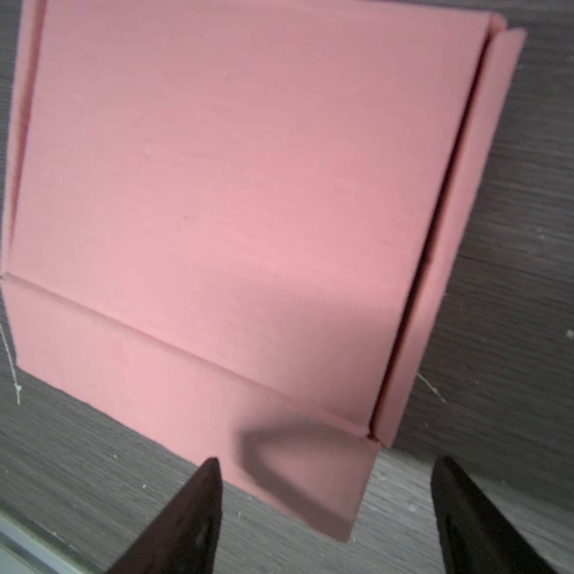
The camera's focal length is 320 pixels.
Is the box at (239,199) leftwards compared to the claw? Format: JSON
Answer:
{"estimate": true}
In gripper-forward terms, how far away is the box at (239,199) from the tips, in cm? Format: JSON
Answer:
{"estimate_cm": 2.9}
